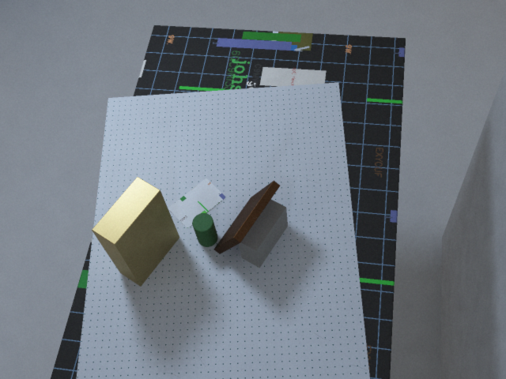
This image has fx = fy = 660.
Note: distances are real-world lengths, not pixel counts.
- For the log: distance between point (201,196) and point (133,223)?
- 215 mm
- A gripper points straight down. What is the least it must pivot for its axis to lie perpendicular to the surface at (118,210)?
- 0 deg
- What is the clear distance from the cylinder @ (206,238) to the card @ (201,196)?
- 21 mm
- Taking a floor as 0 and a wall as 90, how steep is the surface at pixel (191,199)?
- 0 deg
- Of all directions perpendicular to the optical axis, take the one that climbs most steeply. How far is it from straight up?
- 60 deg
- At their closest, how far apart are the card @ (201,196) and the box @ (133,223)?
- 20 mm
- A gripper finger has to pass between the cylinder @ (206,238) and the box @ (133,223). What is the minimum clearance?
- 30 mm
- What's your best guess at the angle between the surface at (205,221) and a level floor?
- 0 deg
